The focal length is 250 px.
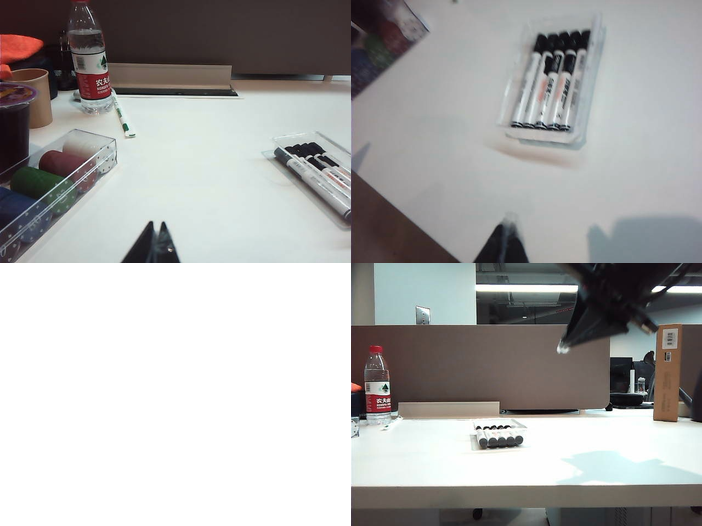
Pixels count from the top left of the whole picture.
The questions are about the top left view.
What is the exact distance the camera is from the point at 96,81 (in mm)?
496

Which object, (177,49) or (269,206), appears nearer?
(269,206)

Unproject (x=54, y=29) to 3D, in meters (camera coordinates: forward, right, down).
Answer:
(0.663, -0.333, -0.274)

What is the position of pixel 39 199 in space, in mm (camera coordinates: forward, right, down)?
(252, -142, 68)

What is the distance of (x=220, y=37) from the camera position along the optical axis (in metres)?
0.685

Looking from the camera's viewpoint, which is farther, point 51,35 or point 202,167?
point 51,35

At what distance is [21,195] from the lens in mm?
265

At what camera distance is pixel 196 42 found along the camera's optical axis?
2.266 ft

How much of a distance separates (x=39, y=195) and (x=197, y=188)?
7.35 inches

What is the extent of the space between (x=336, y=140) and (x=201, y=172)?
27.4 centimetres

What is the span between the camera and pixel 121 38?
678 millimetres

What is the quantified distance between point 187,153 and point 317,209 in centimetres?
19.6

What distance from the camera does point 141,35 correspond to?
0.676 m

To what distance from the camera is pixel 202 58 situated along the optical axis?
71.4 centimetres

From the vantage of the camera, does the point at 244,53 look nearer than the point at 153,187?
No

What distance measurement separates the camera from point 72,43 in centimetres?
46.3
